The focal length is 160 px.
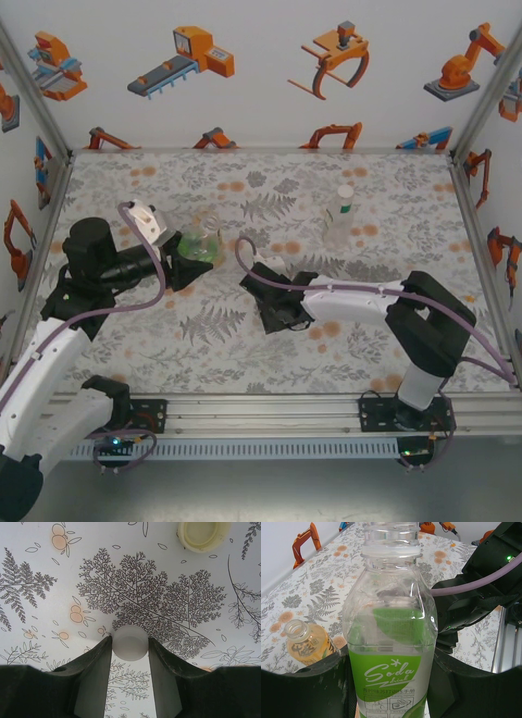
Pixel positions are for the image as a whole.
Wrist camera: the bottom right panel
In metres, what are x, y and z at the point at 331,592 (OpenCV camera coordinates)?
(-0.196, -0.091, 0.529)

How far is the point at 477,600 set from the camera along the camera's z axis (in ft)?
0.663

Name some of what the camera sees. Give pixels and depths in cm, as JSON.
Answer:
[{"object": "uncapped soda bottle", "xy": [391, 624], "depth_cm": 7.8}]

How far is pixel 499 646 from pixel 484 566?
0.304m

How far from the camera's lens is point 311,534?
0.639m

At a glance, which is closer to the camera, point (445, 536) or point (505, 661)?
point (505, 661)

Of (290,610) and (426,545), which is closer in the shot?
(290,610)

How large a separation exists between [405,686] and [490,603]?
177 millimetres

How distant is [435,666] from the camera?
0.090 m

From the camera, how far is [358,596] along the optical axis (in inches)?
3.36

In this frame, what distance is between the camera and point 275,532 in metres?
0.521

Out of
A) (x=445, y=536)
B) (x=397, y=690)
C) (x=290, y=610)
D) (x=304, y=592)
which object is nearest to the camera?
(x=397, y=690)

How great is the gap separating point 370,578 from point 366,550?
0.045ft

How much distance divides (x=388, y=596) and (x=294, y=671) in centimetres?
41.7

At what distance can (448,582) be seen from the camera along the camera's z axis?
0.655ft

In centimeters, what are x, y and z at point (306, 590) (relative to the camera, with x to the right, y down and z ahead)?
(-28.2, -10.3, 53.9)

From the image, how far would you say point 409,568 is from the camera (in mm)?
80

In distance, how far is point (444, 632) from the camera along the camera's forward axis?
30.1cm
